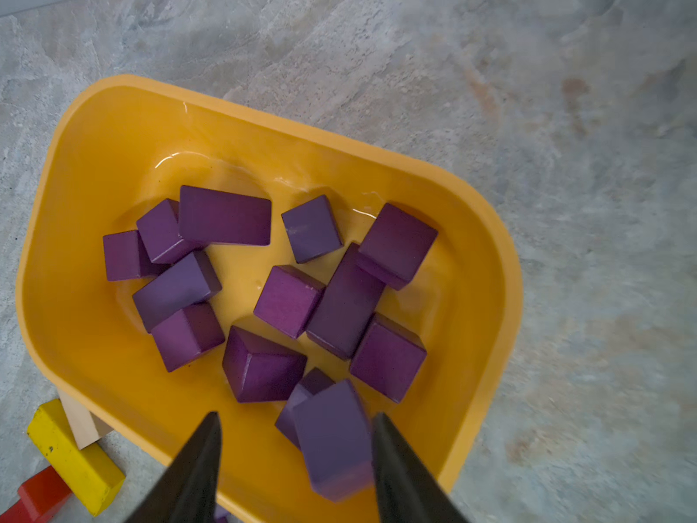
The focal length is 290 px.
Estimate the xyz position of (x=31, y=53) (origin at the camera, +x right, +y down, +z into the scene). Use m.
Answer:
(-0.253, -0.157, 0.198)

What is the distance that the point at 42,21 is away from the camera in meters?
0.198

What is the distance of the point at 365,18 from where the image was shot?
0.572 ft

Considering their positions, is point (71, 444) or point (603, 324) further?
point (71, 444)

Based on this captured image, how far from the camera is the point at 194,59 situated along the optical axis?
0.185m

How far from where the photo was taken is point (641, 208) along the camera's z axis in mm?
158

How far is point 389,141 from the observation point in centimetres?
17.1

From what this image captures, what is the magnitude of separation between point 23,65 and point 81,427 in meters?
0.271

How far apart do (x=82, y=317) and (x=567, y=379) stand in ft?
0.882

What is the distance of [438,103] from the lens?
168 millimetres

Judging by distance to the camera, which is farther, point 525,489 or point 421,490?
point 525,489

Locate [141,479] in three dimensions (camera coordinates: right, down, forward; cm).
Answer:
(-14.0, 13.8, 18.0)

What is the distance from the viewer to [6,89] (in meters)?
0.200

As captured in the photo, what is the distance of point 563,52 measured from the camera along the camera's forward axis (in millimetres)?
162

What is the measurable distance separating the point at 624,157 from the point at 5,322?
414 mm

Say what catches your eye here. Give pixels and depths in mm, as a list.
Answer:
- dozen purple bricks [225,214]: 154 mm

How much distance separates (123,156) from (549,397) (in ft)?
0.853
